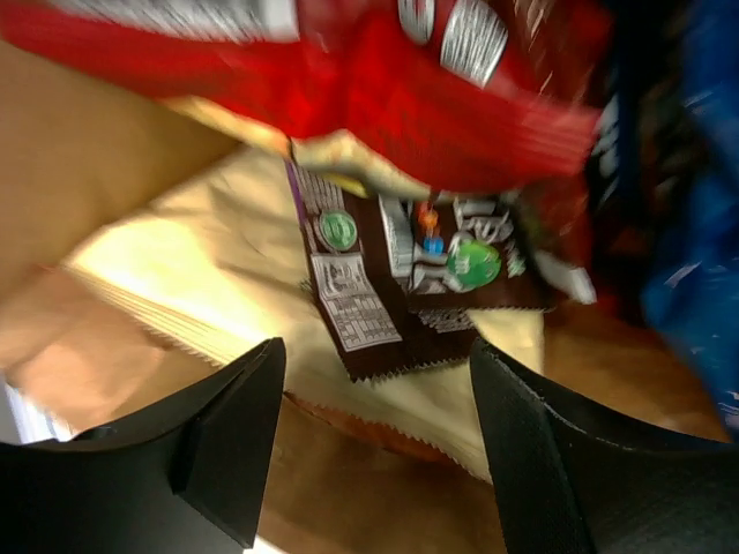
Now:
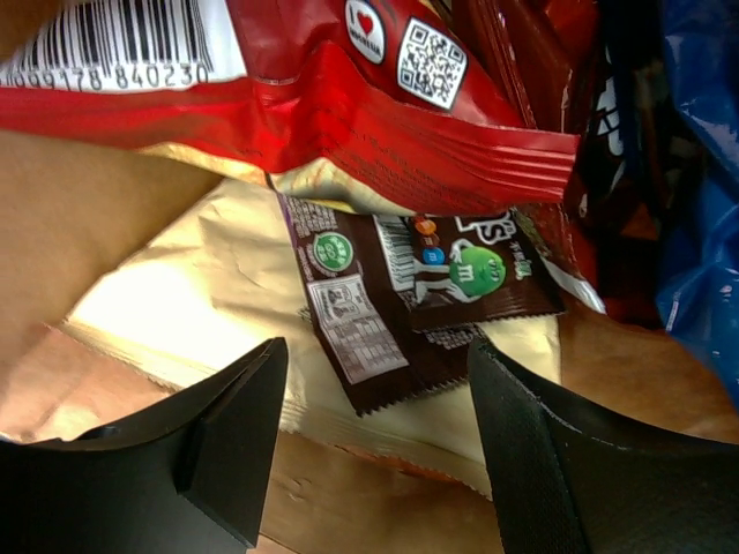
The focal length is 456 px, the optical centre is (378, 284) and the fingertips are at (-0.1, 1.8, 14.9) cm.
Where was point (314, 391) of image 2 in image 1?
[309, 357]
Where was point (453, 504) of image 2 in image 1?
[433, 478]
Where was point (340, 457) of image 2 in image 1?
[321, 429]
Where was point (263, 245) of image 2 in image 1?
[269, 218]
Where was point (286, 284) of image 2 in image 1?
[289, 257]
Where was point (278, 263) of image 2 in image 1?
[283, 237]
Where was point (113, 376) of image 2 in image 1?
[108, 324]
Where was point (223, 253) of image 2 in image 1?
[230, 220]
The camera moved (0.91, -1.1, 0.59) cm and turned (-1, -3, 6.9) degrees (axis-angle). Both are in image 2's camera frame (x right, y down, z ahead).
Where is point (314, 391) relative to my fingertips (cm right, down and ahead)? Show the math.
Same point in image 1: (309, 357)
Lens distortion: small
With the camera's turn undone = (309, 357) rotated by (1, 3, -6.9) degrees = (342, 355)
Shift in y = 355 - 391 = -36 px
Pixels from centre = 355 - 284 = 71 px
Depth = (focal length * move down - pixels from centre * move ahead) / shift = (456 * (-1.1) - 71 * 0.59) / (-36) = (-501.6 - 41.89) / (-36) = -543.49 / (-36) = 15.1 cm
Right of the camera = (x - centre x) * depth / focal length = (314 - 378) * 15.1 / 456 = -2.1 cm
Down from the camera = (y - centre y) * depth / focal length = (391 - 284) * 15.1 / 456 = 3.5 cm
Offset = (right, down, depth) - fingertips = (-2.1, 3.5, 15.1) - (-0.1, 1.8, 14.9) = (-2.0, 1.7, 0.2) cm
Between the fingers? maybe
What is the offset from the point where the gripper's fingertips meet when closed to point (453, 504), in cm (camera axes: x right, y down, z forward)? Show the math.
Same point in image 1: (433, 478)
Lens distortion: small
With the camera's turn undone = (433, 478) rotated by (1, 3, -6.9) degrees = (479, 461)
Shift in y = 461 - 504 = -43 px
Pixels from centre = 461 - 284 = 177 px
Depth = (focal length * move down - pixels from centre * move ahead) / shift = (456 * (-1.1) - 177 * 0.59) / (-43) = (-501.6 - 104.43) / (-43) = -606.03 / (-43) = 14.1 cm
Right of the camera = (x - centre x) * depth / focal length = (453 - 378) * 14.1 / 456 = 2.3 cm
Down from the camera = (y - centre y) * depth / focal length = (504 - 284) * 14.1 / 456 = 6.8 cm
Offset = (right, down, depth) - fingertips = (2.3, 6.8, 14.1) - (-0.1, 1.8, 14.9) = (2.4, 5.0, -0.8) cm
Between the fingers? no
